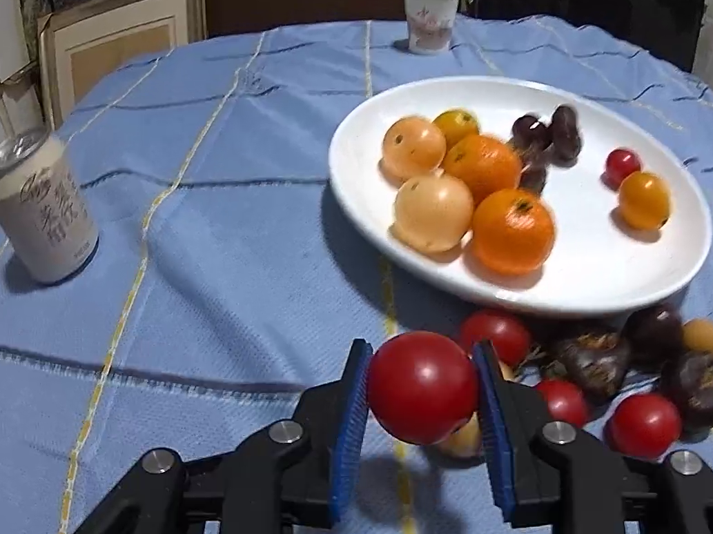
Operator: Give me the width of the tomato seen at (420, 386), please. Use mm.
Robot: 28 millimetres
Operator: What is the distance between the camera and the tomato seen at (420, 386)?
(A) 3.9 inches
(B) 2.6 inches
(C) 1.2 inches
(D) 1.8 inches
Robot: (A) 3.9 inches
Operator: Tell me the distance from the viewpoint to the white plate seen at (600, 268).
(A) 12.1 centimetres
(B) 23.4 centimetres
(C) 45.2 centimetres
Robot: (B) 23.4 centimetres
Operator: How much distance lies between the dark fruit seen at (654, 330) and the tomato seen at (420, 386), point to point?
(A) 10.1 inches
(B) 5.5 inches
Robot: (B) 5.5 inches
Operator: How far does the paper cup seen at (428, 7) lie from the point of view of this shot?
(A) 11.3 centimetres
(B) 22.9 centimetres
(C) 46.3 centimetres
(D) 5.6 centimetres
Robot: (C) 46.3 centimetres
